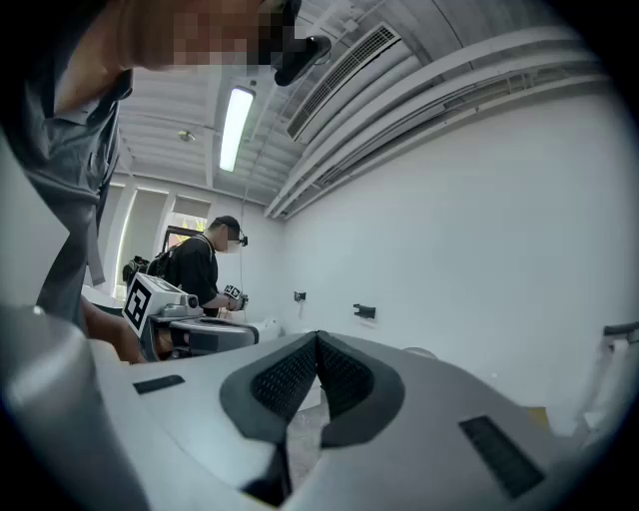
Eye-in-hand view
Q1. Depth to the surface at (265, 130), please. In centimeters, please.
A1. 134.7

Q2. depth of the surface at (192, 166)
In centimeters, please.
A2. 167.5

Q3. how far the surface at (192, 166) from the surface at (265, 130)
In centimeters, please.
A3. 136.5

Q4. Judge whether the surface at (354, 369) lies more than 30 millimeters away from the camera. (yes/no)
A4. Yes.

